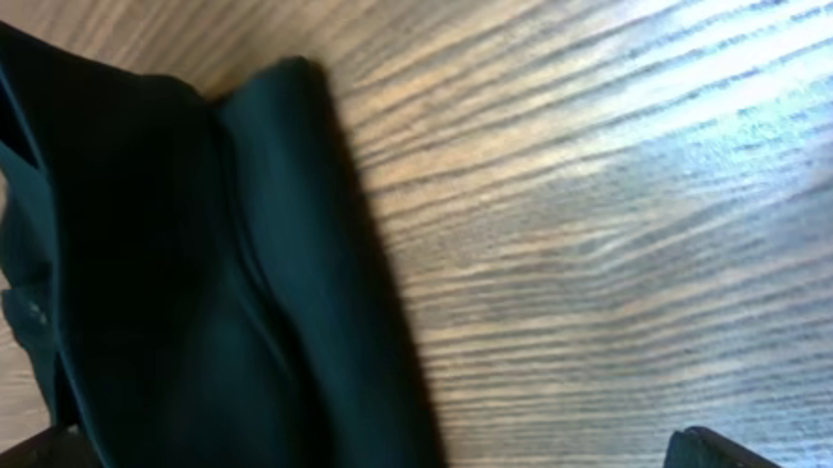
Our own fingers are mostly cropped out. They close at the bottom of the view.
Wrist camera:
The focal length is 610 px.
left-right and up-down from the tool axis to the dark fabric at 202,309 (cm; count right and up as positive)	(-6, -3)
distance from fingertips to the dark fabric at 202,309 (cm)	12
